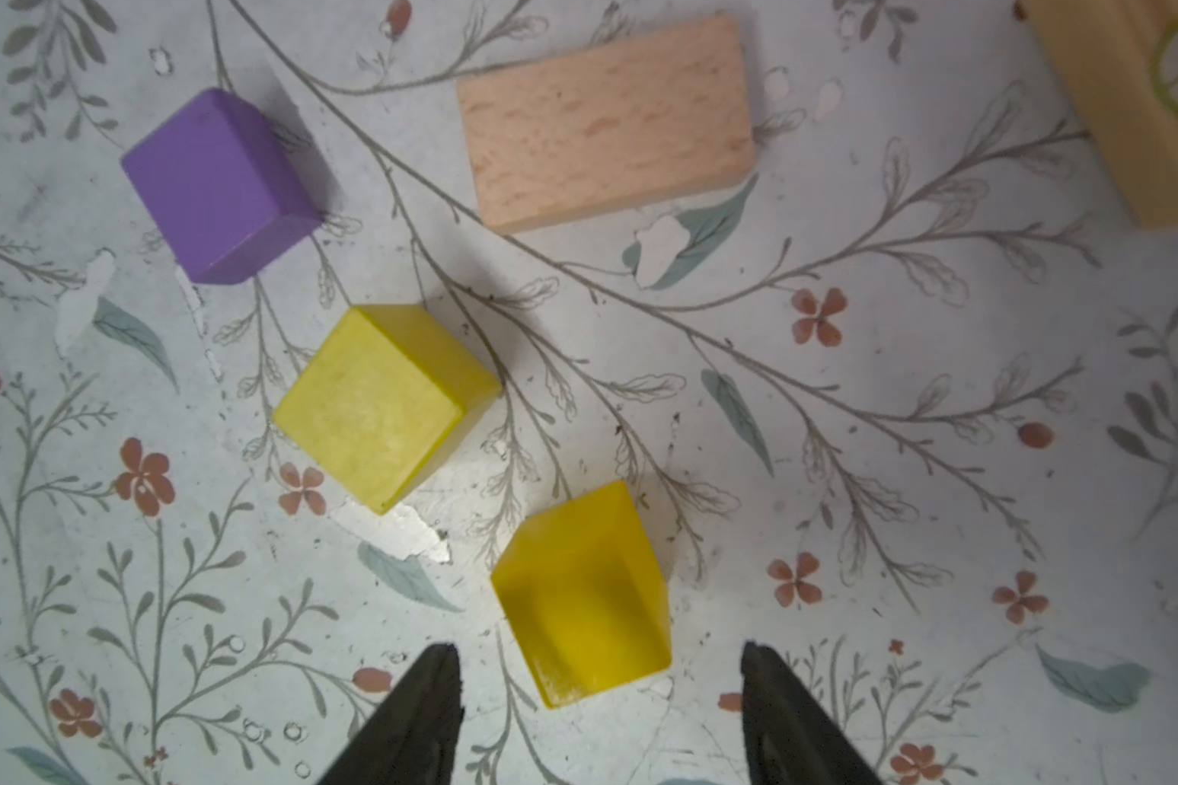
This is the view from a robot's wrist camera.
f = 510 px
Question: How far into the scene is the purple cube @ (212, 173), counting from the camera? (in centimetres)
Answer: 11.3

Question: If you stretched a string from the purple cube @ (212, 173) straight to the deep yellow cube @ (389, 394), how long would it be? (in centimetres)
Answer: 6.5

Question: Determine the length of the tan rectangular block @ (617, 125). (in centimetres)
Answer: 5.9

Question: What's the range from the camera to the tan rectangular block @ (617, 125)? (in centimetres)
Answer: 10.7

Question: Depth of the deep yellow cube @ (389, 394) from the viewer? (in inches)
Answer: 4.0

